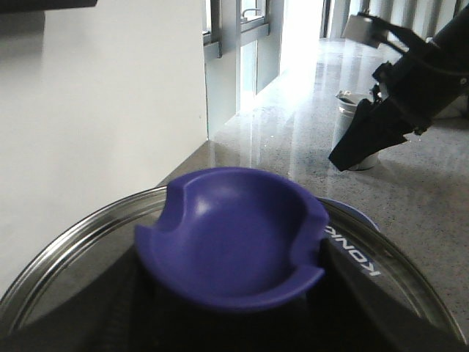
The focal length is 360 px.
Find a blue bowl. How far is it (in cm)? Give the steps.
Position in the image: (231, 245)
Endpoints: (135, 231), (318, 247)
Apparent span = sqrt((318 - 135)^2 + (247 - 231)^2) = 184 px
True span ≈ 5.4 cm
Distance from the camera = focal length * true span / apparent span = 360 * 5.4 / 184 = 10.6 cm
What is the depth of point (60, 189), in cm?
41.6
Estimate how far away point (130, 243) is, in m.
0.10
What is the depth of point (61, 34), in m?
0.39
